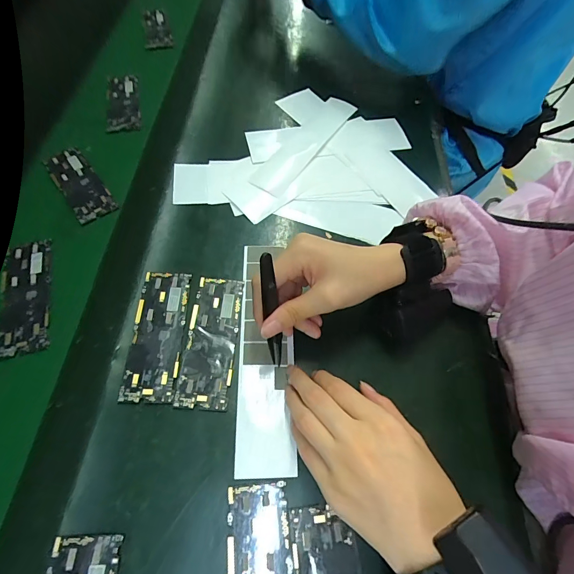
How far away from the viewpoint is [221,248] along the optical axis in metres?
0.371

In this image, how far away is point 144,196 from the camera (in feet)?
1.269

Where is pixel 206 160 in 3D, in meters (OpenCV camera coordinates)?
(-0.100, -0.155, 0.421)

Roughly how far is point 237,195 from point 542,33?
48.5 cm

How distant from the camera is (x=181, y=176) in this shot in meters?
0.403

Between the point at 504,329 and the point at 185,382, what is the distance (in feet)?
0.878

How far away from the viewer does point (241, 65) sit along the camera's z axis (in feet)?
2.224

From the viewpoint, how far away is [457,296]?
1.067ft

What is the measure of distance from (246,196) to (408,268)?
0.206 m

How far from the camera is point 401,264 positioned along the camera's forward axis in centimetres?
27.4

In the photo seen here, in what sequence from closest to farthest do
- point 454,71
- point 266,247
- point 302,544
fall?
point 302,544 → point 266,247 → point 454,71

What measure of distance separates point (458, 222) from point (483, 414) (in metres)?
0.171

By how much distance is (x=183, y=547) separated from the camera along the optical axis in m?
0.240

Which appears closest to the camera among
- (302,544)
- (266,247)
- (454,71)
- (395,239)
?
(302,544)

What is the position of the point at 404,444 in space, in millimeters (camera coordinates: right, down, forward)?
(77, 103, 225)

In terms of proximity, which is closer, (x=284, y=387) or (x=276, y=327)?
(x=276, y=327)

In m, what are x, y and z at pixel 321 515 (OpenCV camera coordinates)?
(0.026, 0.170, 0.253)

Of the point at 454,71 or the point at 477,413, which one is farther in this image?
the point at 454,71

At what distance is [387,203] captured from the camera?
411mm

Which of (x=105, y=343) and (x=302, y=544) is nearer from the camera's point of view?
(x=302, y=544)

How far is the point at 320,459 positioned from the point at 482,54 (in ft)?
1.887

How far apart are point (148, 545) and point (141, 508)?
24 mm

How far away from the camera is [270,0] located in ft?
1.857
